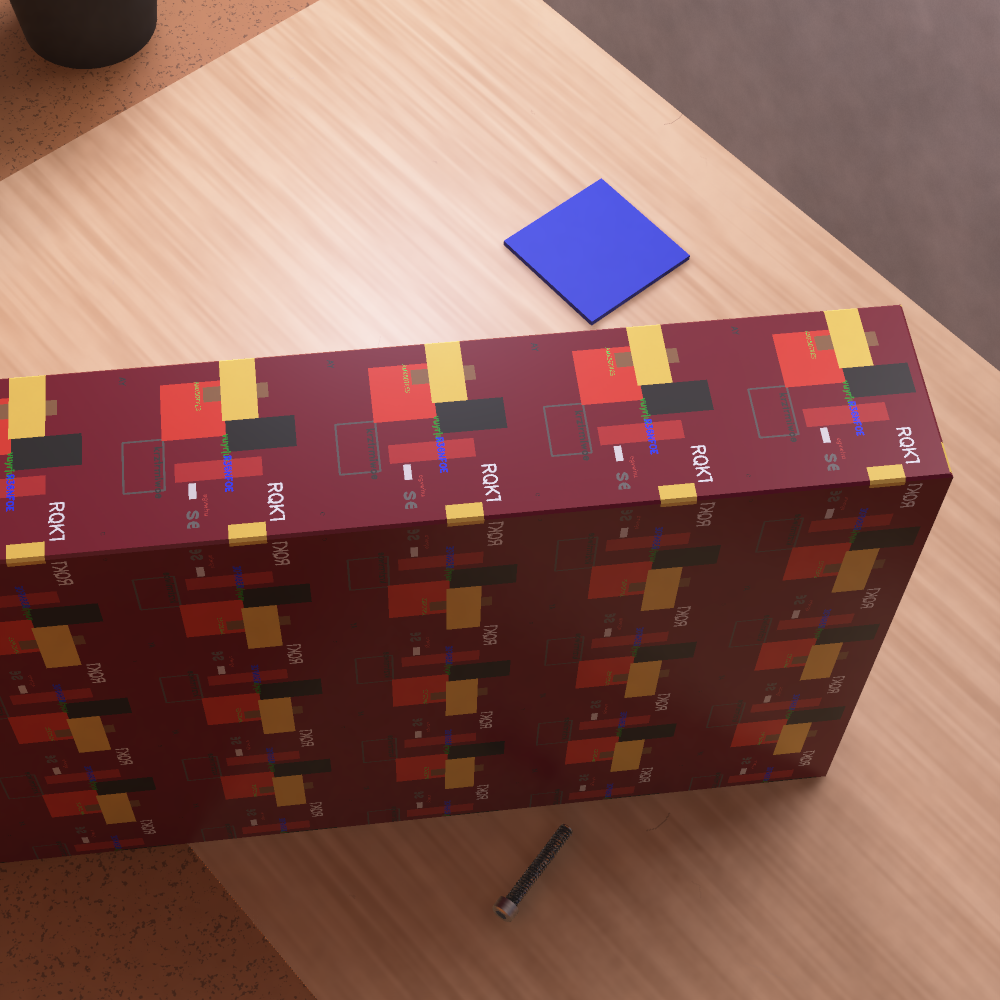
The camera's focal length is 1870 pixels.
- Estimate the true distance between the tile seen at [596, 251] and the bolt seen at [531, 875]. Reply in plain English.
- Close to 26.6 cm.
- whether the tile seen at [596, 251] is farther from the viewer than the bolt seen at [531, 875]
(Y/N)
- Y
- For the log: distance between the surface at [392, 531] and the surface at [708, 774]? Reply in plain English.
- Straight line: 20.0 cm.
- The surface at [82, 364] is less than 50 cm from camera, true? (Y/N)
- N
